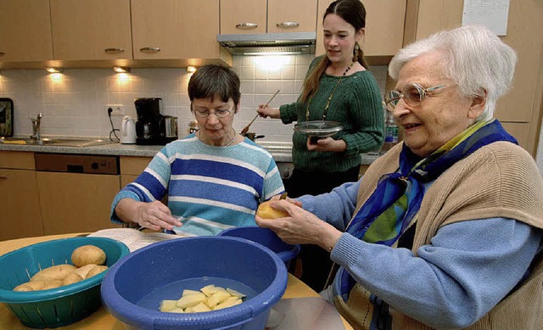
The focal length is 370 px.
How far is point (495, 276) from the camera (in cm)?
70.6
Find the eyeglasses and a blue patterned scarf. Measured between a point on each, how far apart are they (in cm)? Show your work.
Eyeglasses: at (410, 95), depth ≈ 87.3 cm
Blue patterned scarf: at (411, 189), depth ≈ 90.5 cm
Offset across the image ≈ 22.3 cm
Depth offset = 90.5 - 87.3 = 3.2 cm
Straight-line distance = sqrt(offset across the image^2 + depth offset^2) = sqrt(22.3^2 + 3.2^2) = 22.5 cm
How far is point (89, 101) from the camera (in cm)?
277.0
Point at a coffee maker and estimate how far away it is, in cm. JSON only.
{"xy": [148, 120], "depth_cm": 243.5}
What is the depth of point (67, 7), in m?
2.35
